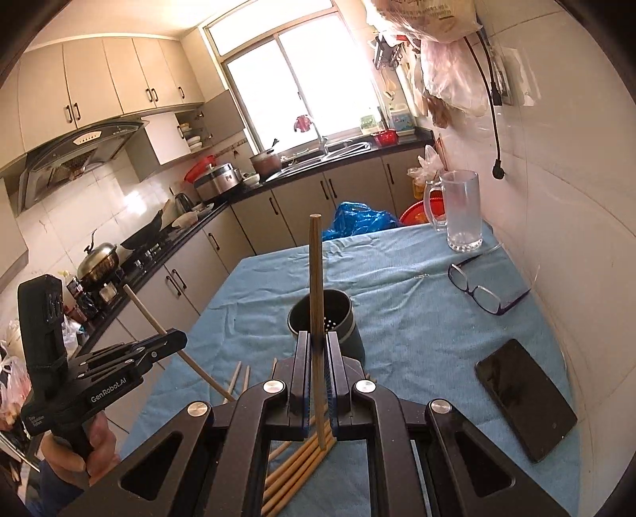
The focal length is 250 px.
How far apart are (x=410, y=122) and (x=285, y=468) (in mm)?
1896

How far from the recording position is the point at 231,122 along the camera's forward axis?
1.742 meters

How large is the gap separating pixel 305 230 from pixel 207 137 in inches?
52.66

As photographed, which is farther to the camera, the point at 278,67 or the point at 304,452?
the point at 278,67

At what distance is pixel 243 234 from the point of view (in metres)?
1.765

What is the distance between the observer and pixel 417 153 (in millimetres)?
1191

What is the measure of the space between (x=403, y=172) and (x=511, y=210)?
2.948 ft

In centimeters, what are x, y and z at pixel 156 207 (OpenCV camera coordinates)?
(-123.7, -53.1, 158.2)

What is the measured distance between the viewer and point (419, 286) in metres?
0.399

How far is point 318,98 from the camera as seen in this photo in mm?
1613

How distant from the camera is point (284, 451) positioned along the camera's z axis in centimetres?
24.4

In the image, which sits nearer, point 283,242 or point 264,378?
point 264,378

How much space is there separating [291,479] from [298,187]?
4.938 ft

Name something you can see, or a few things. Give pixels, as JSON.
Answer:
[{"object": "glass mug", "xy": [461, 214]}, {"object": "black phone", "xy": [525, 398]}]

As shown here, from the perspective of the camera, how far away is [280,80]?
1.561 m

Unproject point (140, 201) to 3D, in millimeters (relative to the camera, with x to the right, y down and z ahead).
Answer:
(-1297, -548, 1439)

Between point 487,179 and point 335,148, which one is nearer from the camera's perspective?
point 487,179

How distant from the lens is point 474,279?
0.357 m
